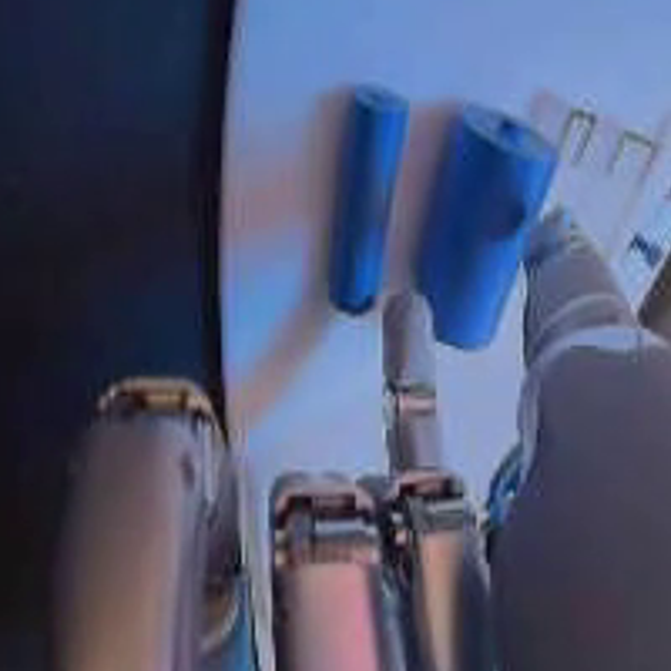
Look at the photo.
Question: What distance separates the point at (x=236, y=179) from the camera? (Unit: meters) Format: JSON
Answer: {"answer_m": 0.112}

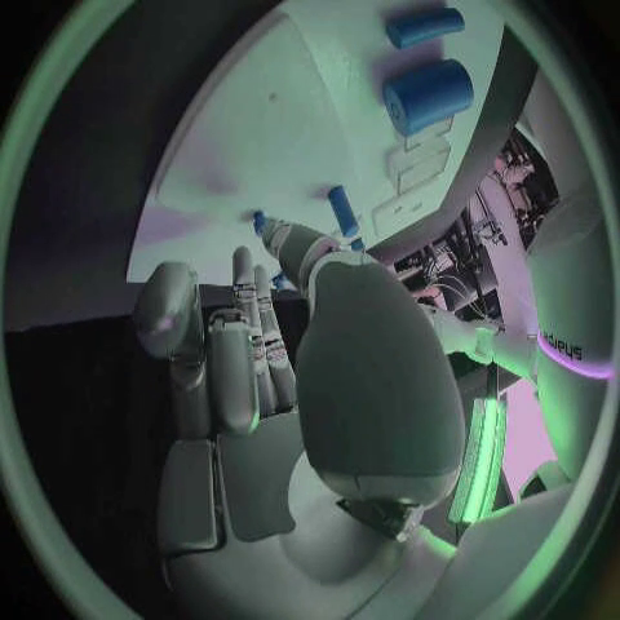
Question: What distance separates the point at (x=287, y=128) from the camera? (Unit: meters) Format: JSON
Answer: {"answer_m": 0.087}

